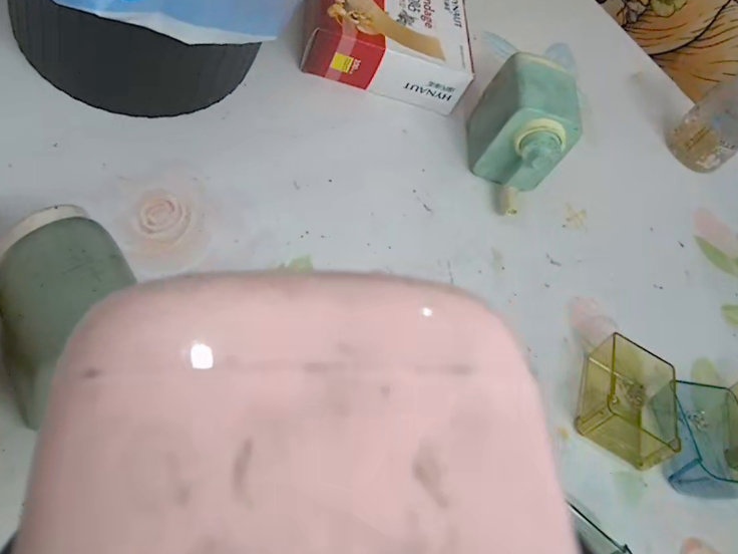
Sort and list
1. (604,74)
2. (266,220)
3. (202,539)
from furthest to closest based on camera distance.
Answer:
(604,74), (266,220), (202,539)

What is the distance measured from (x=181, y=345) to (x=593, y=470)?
425 millimetres

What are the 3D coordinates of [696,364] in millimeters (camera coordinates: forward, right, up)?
(529, 229, -52)

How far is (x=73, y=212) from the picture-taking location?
0.30m

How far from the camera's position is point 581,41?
69.8cm

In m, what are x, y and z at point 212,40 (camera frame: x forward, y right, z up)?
(0.376, -0.093, 0.131)

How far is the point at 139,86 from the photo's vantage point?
414 mm

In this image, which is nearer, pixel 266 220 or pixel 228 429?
pixel 228 429

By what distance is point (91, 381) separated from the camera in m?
0.06

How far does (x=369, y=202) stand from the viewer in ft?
1.59

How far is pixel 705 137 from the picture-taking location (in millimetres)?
626

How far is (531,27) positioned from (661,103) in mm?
145

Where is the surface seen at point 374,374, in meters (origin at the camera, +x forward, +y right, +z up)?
(0.067, 0.000, -0.008)

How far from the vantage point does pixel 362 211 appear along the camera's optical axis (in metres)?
0.48

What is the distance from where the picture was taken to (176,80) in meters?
0.42

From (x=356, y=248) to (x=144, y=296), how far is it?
0.39 meters

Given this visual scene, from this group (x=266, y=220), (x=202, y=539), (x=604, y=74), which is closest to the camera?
(x=202, y=539)

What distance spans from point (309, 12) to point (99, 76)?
7.72 inches

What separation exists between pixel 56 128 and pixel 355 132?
0.714ft

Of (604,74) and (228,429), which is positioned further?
(604,74)

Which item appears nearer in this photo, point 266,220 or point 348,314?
point 348,314

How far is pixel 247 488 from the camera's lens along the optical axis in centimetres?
6.0

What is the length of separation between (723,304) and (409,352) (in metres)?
0.57
